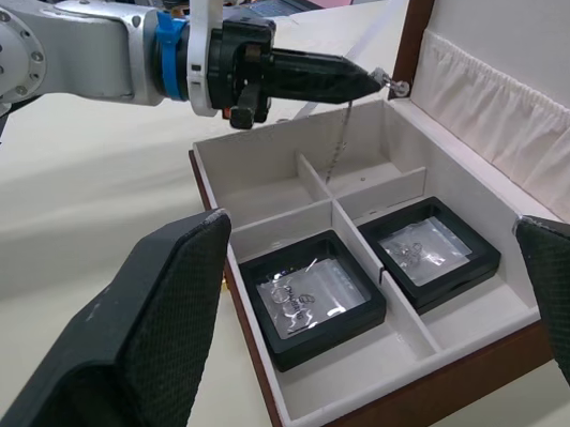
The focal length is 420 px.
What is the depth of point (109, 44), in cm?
24.8
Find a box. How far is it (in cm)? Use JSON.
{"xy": [444, 278], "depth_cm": 24.9}
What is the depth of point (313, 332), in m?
0.225
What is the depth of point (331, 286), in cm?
26.3
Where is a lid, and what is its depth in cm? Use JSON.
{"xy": [551, 59], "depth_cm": 23.9}
